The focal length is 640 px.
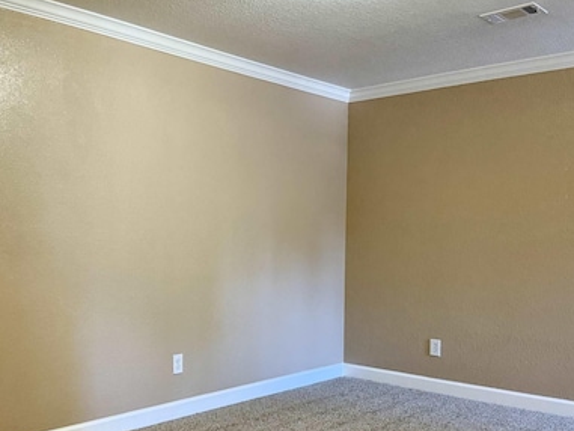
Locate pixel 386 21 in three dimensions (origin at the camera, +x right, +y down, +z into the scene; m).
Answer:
(0.56, -1.10, 3.77)

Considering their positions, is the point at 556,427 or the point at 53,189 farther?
the point at 556,427

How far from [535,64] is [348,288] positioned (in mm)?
2248

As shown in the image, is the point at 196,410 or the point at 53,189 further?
the point at 196,410

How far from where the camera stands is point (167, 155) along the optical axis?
4.11m

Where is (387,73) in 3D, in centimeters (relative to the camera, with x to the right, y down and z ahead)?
(75, -106, 494)

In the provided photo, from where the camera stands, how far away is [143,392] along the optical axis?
3.92 metres

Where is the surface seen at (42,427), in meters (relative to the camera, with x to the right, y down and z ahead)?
(-1.34, 1.16, 3.39)

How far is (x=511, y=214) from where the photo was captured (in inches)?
186

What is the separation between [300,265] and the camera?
513 centimetres

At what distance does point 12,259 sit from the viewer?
130 inches

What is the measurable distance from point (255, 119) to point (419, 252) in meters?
1.67

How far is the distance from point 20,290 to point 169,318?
1.04 metres

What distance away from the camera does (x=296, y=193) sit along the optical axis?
5.09 m

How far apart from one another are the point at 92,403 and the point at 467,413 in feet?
8.19

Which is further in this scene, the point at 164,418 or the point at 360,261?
the point at 360,261

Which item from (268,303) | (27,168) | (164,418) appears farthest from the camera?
(268,303)

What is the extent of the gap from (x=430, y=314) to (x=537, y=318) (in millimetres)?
800

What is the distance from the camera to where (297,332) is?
200 inches

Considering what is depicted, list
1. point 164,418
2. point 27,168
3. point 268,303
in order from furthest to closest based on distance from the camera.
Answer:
point 268,303 > point 164,418 > point 27,168

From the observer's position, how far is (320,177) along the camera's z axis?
17.5 feet

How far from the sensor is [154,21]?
376 cm

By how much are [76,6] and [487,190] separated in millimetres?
3090
